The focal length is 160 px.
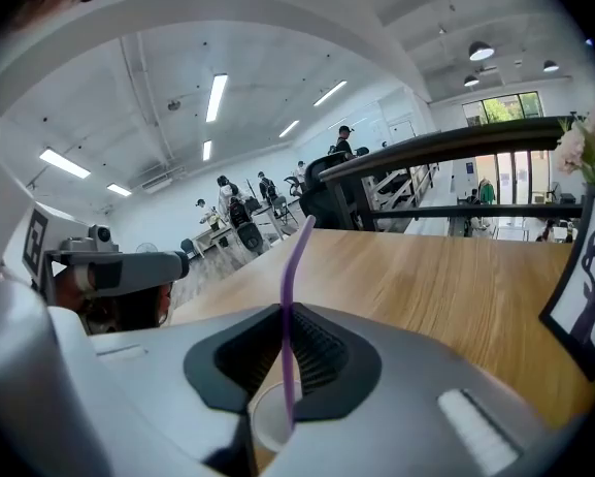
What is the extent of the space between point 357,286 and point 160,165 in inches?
230.44

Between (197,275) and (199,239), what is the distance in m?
1.808

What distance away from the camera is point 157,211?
3.964m

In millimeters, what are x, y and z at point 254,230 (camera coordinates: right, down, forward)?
(-673, -118, 2346)

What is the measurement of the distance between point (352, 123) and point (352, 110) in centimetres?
38.9

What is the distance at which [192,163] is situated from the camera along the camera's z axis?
4.232m

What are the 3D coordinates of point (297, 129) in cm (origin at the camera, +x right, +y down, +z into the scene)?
(3.7, -403.4, 499.6)

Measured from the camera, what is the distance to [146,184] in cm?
342.1

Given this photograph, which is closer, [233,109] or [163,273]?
[163,273]

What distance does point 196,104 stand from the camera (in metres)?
2.274

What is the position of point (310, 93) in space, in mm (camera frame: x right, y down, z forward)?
(471, -4435, 3653)

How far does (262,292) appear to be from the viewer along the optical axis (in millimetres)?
496

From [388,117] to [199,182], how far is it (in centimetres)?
625.9

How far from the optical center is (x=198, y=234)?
475.9 cm

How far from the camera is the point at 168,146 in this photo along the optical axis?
2915 mm

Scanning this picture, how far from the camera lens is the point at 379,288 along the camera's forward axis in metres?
0.317

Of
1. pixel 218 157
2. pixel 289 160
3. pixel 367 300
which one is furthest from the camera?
pixel 289 160

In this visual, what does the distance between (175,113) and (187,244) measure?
155.05 inches

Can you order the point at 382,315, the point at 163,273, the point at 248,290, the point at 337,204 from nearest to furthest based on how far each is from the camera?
the point at 163,273 < the point at 382,315 < the point at 248,290 < the point at 337,204

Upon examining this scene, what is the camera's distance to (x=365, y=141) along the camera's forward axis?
406.3 cm

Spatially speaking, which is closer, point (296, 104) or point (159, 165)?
point (159, 165)

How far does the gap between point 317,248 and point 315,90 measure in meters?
5.402

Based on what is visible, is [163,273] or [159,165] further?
[159,165]
